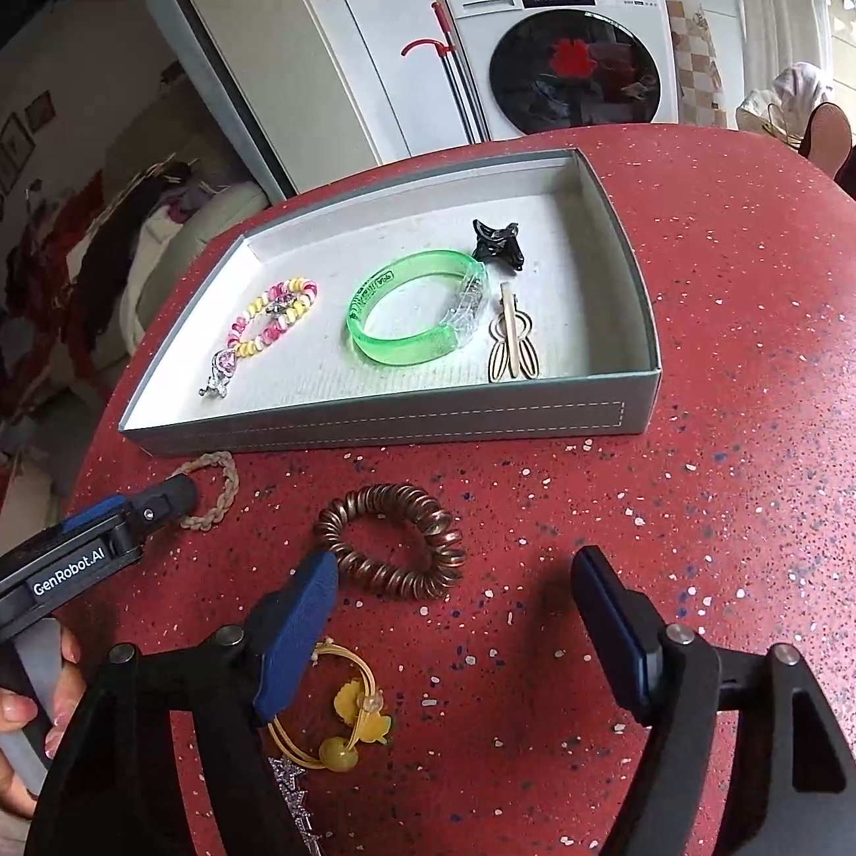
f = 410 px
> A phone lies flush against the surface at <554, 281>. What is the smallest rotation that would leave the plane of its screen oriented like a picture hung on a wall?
~89°
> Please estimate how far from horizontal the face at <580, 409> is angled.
~88°
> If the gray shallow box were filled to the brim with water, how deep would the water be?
~3.2 cm
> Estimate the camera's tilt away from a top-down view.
~38°
